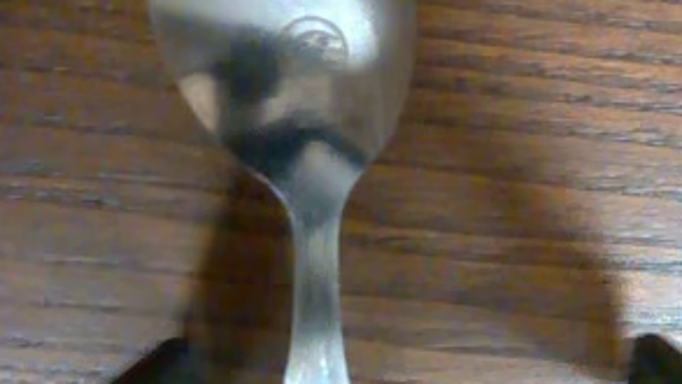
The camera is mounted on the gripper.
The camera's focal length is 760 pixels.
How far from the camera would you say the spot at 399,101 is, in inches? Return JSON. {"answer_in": 3.4}
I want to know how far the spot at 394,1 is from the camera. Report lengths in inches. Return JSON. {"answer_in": 3.2}
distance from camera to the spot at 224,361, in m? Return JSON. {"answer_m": 0.103}
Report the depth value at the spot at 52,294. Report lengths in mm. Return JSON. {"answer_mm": 101}
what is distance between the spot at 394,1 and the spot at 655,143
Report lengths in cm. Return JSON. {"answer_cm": 3.6}
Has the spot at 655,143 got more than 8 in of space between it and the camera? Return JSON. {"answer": false}
